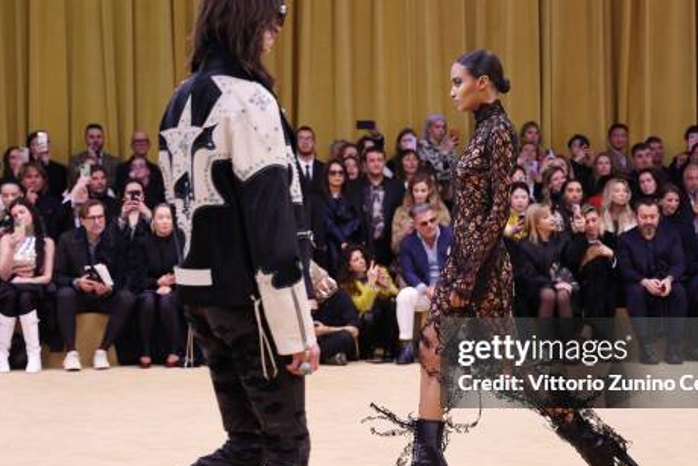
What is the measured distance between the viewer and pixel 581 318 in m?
10.4

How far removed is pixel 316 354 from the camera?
362 centimetres

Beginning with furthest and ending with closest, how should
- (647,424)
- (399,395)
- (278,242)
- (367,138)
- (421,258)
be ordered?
(367,138) > (421,258) > (399,395) > (647,424) > (278,242)

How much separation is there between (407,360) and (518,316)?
93 centimetres

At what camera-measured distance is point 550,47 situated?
1430 centimetres

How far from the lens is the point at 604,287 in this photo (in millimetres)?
10374

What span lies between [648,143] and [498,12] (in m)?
2.23

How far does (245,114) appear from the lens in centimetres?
355

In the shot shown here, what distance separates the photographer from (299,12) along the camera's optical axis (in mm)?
13854

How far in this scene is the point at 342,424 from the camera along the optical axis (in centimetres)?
724

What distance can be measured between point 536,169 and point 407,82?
2.00 metres

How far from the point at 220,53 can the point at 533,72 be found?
10901mm

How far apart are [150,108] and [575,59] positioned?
4.45 m

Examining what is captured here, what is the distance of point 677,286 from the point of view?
33.7 feet

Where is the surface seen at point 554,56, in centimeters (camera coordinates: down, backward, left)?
(-185, -1430, -216)

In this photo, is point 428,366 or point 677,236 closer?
point 428,366

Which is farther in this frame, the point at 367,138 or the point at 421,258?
the point at 367,138

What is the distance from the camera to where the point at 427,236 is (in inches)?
406

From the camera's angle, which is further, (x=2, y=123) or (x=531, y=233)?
(x=2, y=123)

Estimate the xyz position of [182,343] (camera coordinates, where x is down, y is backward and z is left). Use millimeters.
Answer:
(831, -10188, 1247)

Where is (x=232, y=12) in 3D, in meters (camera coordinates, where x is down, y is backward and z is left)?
(-0.59, -3.65, 0.31)

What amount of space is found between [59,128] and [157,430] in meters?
6.79

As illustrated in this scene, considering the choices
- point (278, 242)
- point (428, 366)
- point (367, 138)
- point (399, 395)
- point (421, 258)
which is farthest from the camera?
point (367, 138)
